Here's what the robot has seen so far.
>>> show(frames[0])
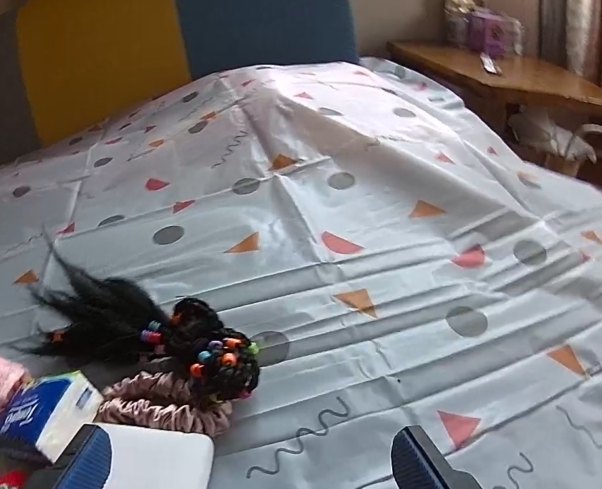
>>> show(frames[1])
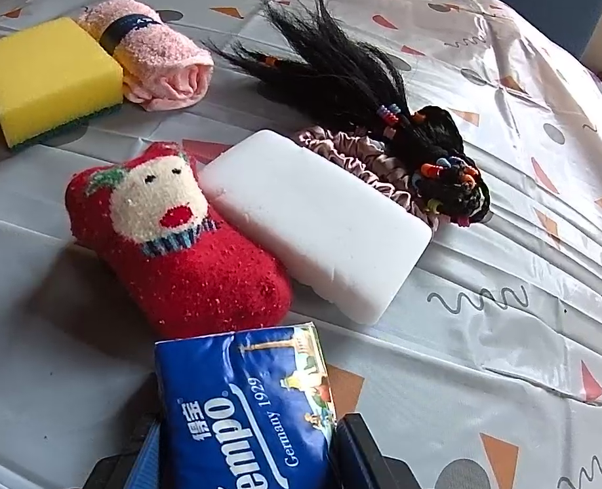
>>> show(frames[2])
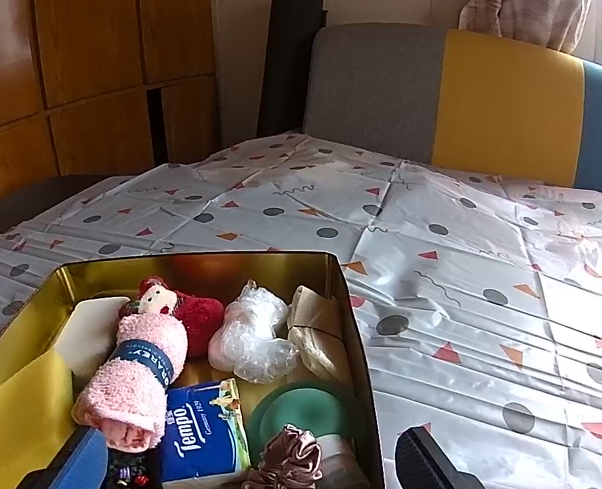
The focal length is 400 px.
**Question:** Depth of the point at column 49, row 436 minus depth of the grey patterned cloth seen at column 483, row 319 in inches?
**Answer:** -8.1

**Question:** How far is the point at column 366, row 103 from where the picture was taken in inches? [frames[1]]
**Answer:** 8.8

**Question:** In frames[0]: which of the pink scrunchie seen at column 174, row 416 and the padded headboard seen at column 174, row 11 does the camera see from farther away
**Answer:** padded headboard

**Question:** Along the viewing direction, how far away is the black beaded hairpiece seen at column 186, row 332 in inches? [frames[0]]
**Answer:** 9.0

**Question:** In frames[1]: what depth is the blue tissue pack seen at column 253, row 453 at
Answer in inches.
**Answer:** 3.8

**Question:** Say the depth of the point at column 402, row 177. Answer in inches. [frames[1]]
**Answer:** 8.2

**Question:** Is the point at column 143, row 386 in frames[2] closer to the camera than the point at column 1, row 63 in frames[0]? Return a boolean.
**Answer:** True

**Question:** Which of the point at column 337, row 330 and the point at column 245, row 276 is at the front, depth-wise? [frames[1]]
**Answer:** point at column 245, row 276

